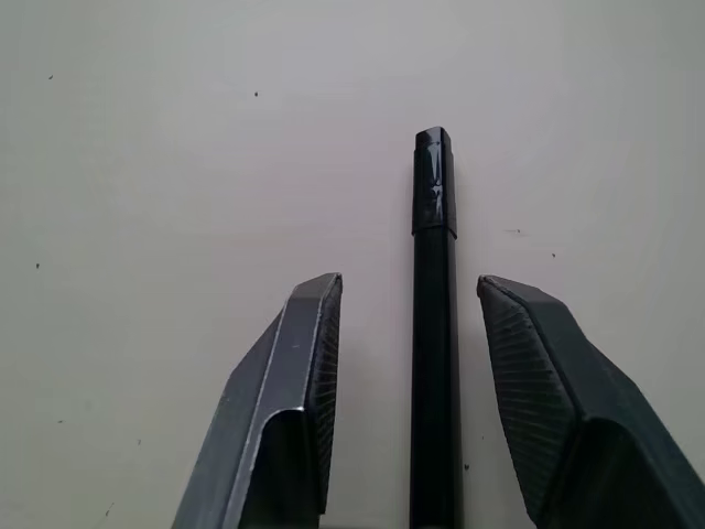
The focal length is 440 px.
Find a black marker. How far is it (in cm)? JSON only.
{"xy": [433, 364], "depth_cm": 10.0}
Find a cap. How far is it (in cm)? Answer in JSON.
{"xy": [433, 182], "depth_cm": 11.6}
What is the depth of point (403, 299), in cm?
11.8
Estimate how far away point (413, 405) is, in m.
0.10
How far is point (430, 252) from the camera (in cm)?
11.0
